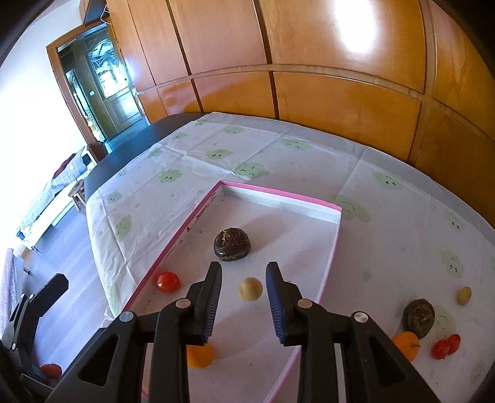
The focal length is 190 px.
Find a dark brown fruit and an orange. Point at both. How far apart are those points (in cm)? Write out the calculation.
Dark brown fruit: pixel (232, 245), depth ≈ 21.6 cm
Orange: pixel (200, 356), depth ≈ 13.8 cm
Difference in the image plane ≈ 9.9 cm
Depth difference = 21.6 - 13.8 = 7.8 cm
Total distance = √(difference in the image plane² + depth difference²) = √(9.9² + 7.8²) = 12.6 cm
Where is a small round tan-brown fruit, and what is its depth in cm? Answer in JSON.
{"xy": [250, 290], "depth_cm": 17.9}
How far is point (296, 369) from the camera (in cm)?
13.8
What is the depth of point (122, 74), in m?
2.662
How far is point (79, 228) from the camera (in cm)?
133.3
